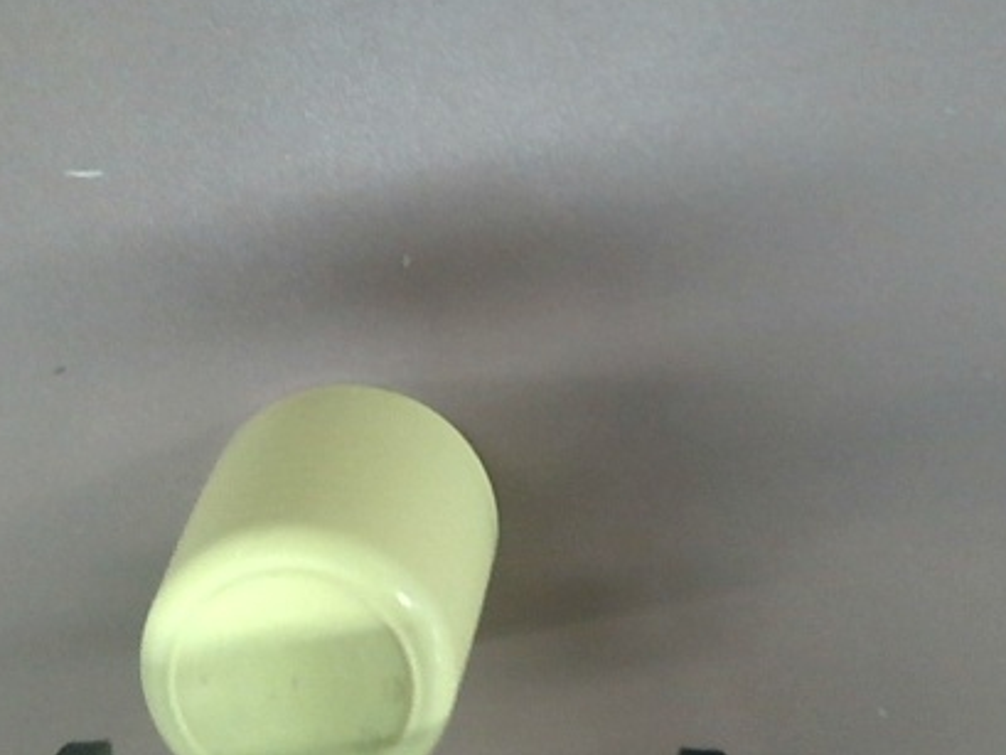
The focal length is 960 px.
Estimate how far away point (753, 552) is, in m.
0.25
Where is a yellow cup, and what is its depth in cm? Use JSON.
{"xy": [311, 623], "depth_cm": 16.3}
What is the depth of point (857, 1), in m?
0.22
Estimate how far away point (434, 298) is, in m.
0.23
